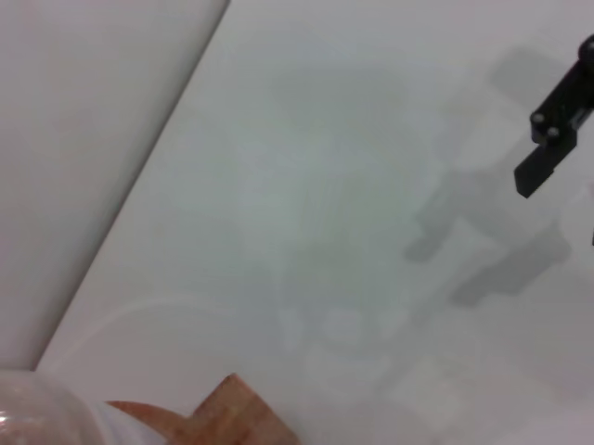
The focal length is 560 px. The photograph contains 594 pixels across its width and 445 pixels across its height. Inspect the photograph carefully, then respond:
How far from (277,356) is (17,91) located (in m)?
0.227

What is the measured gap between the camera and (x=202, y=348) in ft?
1.189

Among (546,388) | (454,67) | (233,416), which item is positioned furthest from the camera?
(454,67)

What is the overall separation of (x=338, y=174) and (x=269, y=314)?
0.113 metres

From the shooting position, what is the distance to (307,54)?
0.461 m

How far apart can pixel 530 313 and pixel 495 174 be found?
0.098m

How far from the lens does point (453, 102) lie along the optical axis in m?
0.417

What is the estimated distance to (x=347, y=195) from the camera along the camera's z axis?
0.396m

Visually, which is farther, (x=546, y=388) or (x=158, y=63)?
(x=158, y=63)

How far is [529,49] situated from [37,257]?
0.381m

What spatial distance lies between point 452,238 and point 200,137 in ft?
0.670

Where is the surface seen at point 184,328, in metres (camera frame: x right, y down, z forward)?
(-0.070, 0.068, 0.370)

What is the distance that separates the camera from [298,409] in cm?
33.6

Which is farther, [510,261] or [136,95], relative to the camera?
[136,95]

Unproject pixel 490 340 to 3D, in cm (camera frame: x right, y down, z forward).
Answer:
(11.7, 6.8, 33.6)

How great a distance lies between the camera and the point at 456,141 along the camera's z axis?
0.402m

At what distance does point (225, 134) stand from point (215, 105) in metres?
0.031

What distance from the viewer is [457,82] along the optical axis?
1.392 feet

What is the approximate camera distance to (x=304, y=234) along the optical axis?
15.32 inches

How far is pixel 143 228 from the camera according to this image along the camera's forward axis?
409 millimetres

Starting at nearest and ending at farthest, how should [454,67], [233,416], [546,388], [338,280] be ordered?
[233,416]
[546,388]
[338,280]
[454,67]

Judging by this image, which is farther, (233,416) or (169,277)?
(169,277)

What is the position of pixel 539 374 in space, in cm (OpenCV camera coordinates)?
(14.1, 8.5, 32.4)
